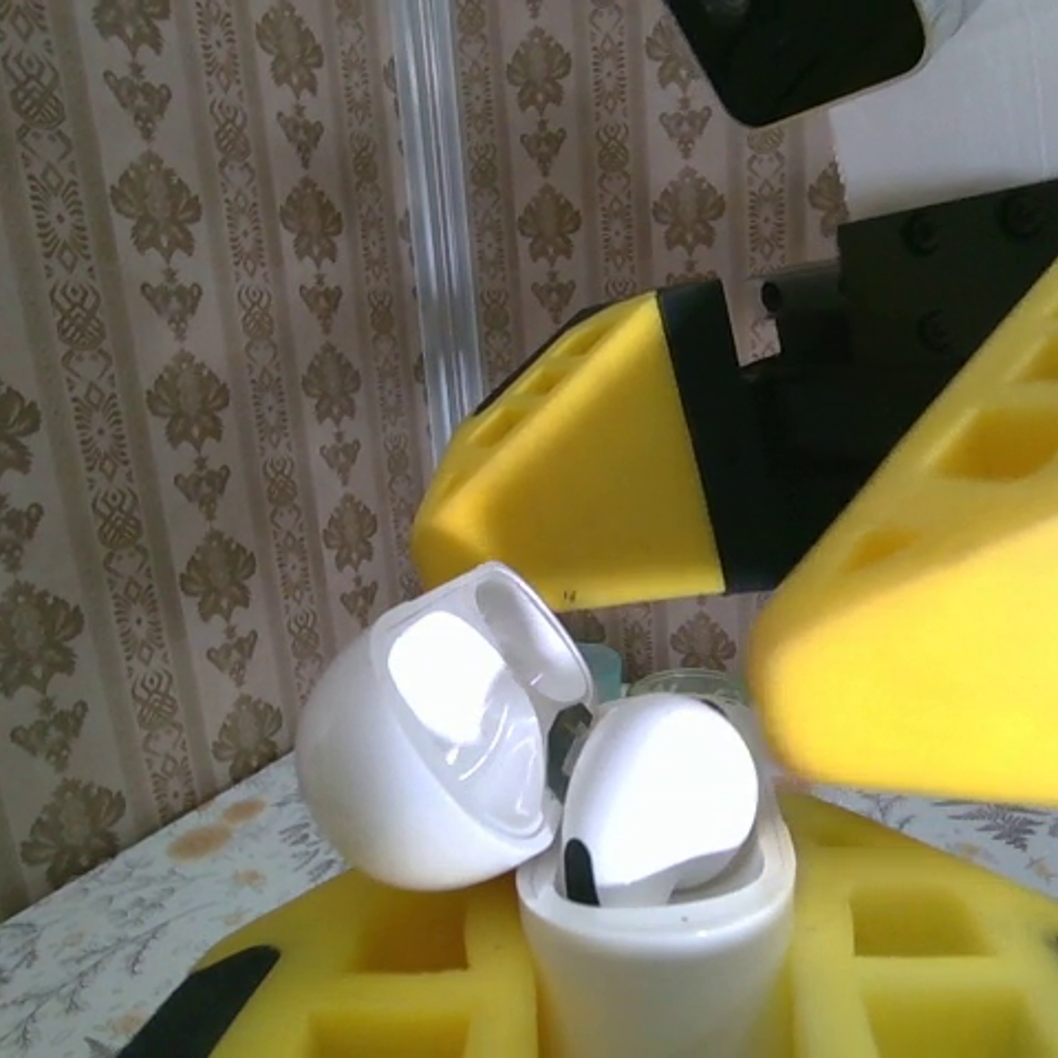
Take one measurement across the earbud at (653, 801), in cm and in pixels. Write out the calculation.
Physical size ~ 1.4 cm
Opposite edges: (567, 801), (757, 801)
Apparent size = 757 - 567 = 190 px
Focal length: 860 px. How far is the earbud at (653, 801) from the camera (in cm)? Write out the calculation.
Distance = focal length * physical size / apparent size = 860 * 1.4 / 190 = 6.3 cm
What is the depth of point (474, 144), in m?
0.821
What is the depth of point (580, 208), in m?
0.792
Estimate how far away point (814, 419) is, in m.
0.162
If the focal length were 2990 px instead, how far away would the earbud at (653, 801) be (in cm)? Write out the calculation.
Distance = focal length * physical size / apparent size = 2990 * 1.4 / 190 = 22.0 cm
